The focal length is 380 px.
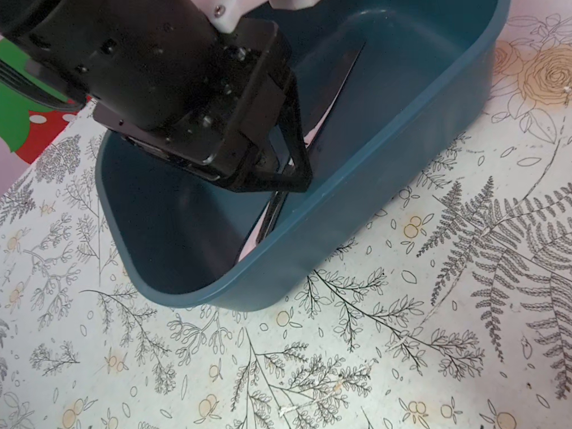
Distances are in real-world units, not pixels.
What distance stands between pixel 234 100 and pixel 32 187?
346 mm

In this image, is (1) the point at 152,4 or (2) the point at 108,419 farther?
(2) the point at 108,419

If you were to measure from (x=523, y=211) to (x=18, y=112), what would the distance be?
1.731ft

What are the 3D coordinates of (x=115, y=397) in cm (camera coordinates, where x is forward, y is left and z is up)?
(27.5, 11.2, -11.8)

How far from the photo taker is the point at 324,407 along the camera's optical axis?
0.657 feet

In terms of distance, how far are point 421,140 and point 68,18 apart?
0.149m

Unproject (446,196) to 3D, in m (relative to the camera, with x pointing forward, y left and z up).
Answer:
(0.215, -0.096, 0.010)

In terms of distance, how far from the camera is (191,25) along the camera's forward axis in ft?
0.564

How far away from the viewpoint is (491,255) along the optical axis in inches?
7.39

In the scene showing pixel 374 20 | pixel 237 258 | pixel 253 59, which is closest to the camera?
pixel 253 59

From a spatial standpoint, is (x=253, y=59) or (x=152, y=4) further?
(x=253, y=59)

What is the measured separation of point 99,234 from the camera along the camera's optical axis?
0.356 meters

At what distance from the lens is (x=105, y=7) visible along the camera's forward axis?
0.486ft

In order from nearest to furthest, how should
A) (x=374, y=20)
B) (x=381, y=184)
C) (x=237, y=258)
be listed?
(x=381, y=184), (x=237, y=258), (x=374, y=20)

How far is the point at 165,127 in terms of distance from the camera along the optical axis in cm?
18.7

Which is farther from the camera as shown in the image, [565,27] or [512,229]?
[565,27]

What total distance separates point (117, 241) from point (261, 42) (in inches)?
4.96

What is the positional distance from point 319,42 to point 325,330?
0.682 feet

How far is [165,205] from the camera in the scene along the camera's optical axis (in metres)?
0.294

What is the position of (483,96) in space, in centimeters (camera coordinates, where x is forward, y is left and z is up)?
(20.6, -11.3, 6.3)

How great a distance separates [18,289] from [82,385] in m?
0.130

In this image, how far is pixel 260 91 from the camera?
0.178 m

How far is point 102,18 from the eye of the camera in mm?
149
